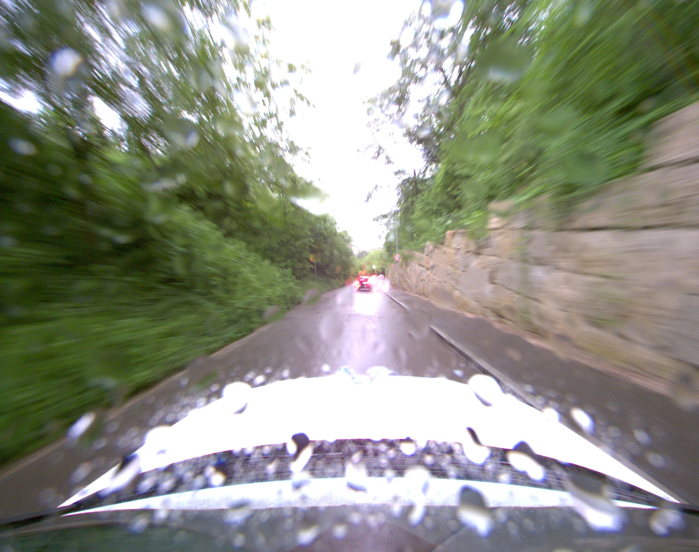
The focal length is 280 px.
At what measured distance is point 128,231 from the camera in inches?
296

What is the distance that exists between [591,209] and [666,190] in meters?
1.15

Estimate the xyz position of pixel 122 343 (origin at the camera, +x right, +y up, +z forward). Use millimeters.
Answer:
(-3128, -922, 3931)

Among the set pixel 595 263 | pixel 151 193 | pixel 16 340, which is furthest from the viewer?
pixel 151 193

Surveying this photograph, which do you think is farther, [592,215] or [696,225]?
[592,215]

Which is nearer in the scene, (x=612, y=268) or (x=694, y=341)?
(x=694, y=341)

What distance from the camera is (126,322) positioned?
4.13 m

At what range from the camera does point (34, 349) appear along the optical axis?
2.80m

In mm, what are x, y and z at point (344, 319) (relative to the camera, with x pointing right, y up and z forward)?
(-158, -1412, 9051)

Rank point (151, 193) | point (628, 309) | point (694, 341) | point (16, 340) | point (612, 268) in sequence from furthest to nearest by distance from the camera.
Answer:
point (151, 193)
point (612, 268)
point (628, 309)
point (16, 340)
point (694, 341)

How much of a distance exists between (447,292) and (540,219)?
6212mm

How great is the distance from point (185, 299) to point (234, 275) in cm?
391

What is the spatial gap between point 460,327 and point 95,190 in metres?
8.12

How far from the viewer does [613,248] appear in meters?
3.79

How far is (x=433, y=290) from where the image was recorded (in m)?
13.2

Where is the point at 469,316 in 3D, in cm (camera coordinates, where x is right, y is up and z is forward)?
(345, -116, 780)

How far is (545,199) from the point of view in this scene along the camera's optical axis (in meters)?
4.96

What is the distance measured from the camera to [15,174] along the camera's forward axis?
3.98 meters

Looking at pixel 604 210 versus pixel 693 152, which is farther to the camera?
pixel 604 210

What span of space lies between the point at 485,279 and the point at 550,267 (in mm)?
2694

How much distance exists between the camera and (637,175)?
3.49 m

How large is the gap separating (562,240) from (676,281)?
73.0 inches

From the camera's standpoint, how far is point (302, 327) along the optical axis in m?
8.06
